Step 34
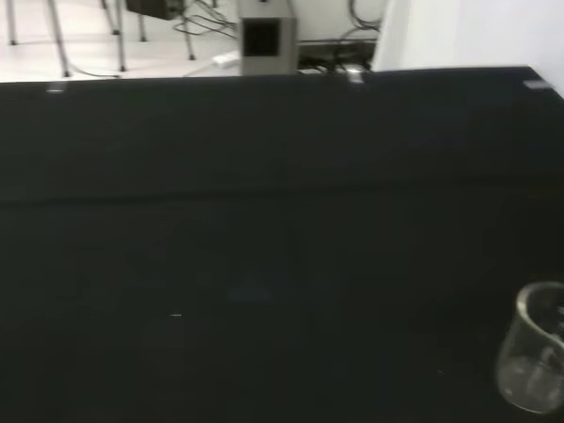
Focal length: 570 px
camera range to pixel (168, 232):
67 cm
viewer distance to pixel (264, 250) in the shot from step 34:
65 cm
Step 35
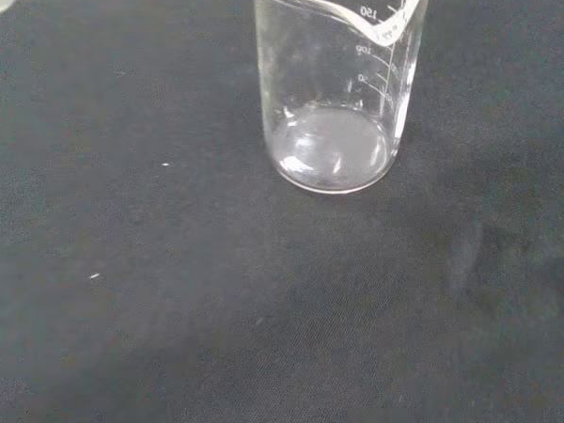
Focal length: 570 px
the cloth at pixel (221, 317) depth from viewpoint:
23 cm
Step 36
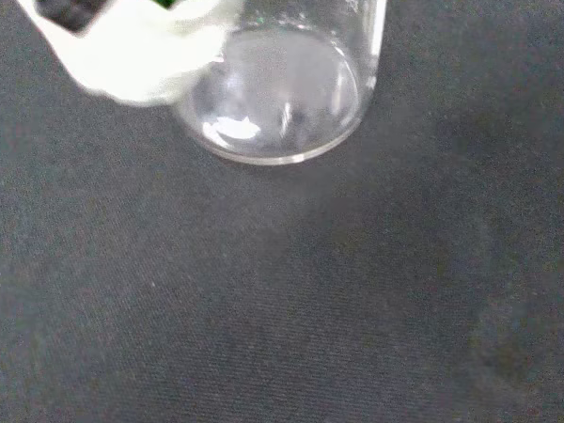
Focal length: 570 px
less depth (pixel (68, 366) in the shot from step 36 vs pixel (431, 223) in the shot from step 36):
pixel (68, 366) in the shot from step 36
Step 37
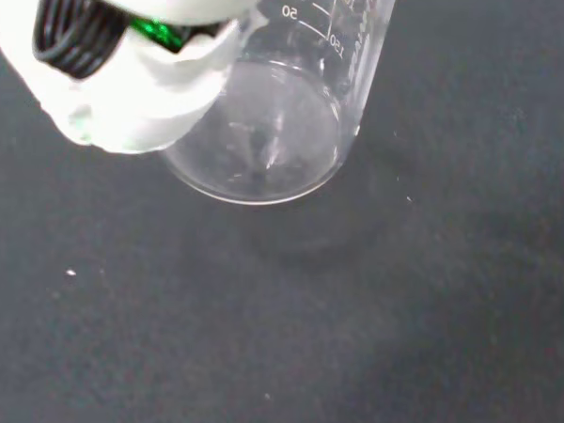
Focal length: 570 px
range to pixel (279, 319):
16 cm
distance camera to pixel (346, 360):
15 cm
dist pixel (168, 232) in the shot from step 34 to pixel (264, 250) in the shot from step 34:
12 cm
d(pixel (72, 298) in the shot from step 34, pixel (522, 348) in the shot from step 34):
43 cm
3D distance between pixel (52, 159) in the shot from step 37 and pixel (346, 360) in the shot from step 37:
13 cm
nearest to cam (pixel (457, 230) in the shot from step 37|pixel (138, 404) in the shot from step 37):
pixel (138, 404) in the shot from step 37
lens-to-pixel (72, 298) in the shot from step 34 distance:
59 cm
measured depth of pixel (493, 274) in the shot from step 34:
63 cm
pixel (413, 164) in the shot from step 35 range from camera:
28 cm
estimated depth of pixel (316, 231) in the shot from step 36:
16 cm
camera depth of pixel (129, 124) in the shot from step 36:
18 cm
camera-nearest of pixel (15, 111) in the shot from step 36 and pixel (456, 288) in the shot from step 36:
pixel (456, 288) in the shot from step 36
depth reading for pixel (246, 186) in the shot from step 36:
17 cm
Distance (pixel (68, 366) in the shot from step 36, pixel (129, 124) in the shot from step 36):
8 cm
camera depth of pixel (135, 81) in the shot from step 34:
97 cm
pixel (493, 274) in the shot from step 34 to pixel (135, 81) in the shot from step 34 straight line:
65 cm
